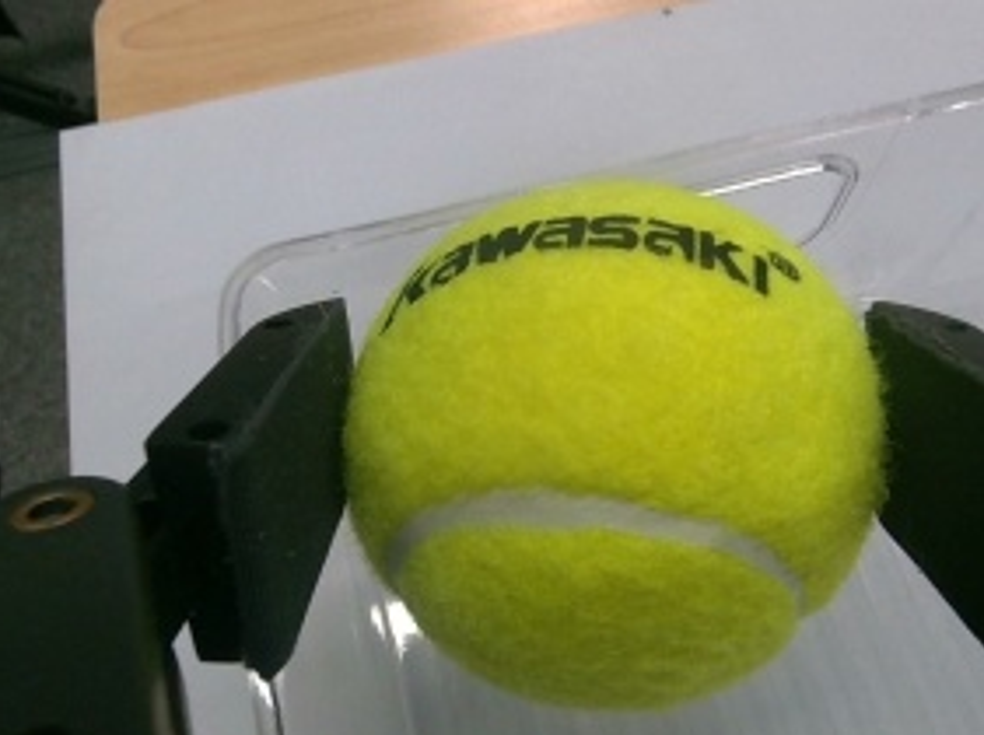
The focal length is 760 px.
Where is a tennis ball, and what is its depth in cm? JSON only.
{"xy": [614, 414], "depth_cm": 7.9}
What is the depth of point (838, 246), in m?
0.211
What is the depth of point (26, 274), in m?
1.022
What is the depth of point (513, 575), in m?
0.084
